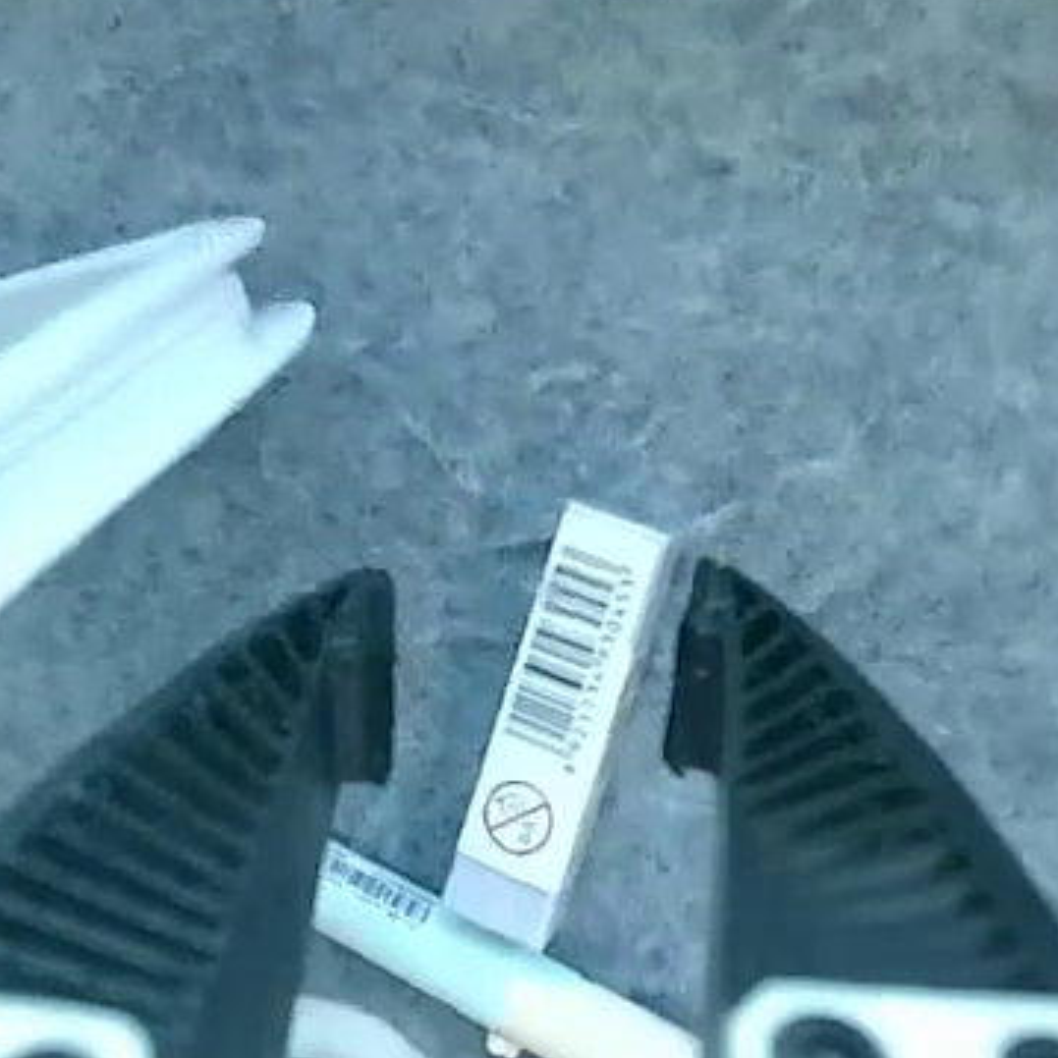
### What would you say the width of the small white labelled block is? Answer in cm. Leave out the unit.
1.6

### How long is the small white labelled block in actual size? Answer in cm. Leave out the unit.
5.9

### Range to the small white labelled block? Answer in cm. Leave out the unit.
18.3

